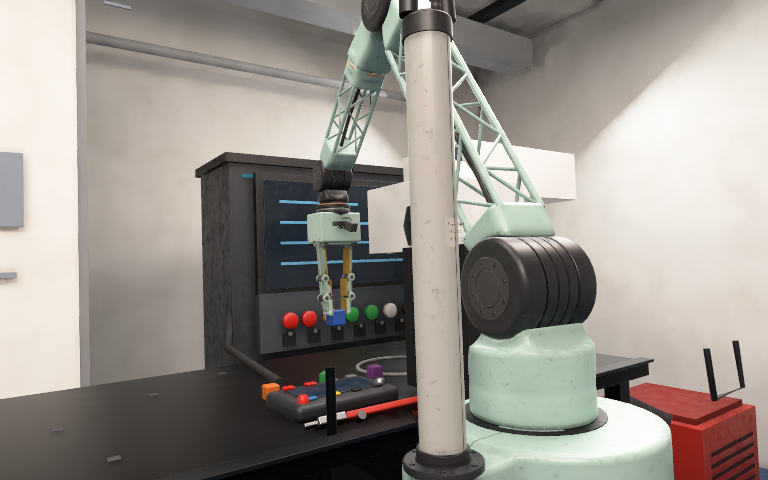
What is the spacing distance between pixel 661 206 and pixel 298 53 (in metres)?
2.64

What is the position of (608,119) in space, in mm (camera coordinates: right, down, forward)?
(1569, -842, 3621)

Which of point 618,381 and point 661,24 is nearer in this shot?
point 618,381

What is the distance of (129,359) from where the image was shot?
2934 mm

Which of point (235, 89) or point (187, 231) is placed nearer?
point (187, 231)

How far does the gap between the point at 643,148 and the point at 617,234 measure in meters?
0.59

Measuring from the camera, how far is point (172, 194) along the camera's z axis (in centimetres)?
311.3

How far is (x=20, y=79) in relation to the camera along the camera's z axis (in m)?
1.77

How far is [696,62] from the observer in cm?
314.8

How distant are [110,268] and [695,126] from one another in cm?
354.1

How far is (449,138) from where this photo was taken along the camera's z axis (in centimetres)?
56.4

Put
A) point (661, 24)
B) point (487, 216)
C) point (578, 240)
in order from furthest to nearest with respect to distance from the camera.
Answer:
point (578, 240), point (661, 24), point (487, 216)

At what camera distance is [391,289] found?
257.1cm

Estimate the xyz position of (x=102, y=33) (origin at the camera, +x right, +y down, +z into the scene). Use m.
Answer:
(-1.598, -1.172, 2.941)

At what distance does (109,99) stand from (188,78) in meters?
0.48

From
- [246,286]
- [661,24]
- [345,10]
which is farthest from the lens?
[661,24]

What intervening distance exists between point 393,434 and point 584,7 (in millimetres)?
3633

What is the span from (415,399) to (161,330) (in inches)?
87.72

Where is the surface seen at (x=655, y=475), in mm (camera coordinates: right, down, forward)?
(305, 265, 583)

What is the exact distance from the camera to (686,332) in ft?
10.52

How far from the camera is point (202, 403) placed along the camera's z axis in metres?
1.43

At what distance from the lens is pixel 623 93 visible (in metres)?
3.53
